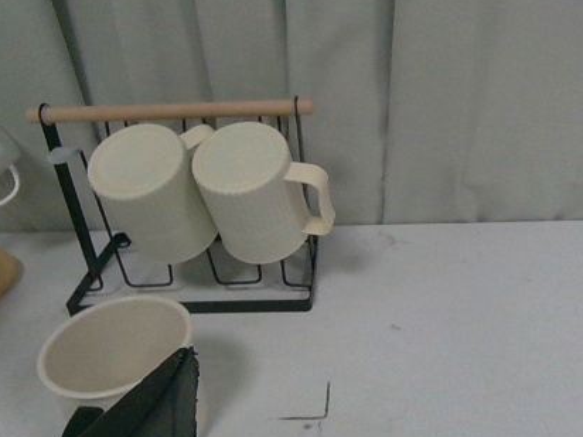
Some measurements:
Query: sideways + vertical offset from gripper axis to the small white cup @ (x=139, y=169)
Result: 17.3 centimeters to the left and 10.4 centimeters down.
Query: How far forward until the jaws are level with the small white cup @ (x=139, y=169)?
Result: Around 30.7 centimeters.
